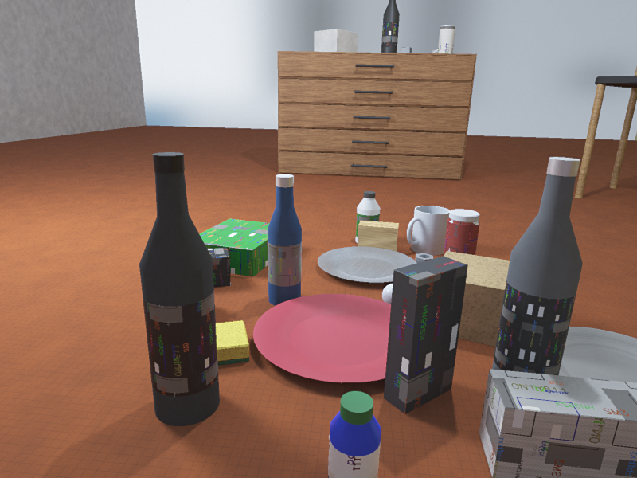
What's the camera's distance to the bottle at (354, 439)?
about 39 cm
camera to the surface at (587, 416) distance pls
about 41 cm
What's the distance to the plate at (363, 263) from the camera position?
about 101 cm
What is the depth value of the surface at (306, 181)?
about 200 cm
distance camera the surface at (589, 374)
about 61 cm
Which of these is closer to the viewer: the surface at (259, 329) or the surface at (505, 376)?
the surface at (505, 376)
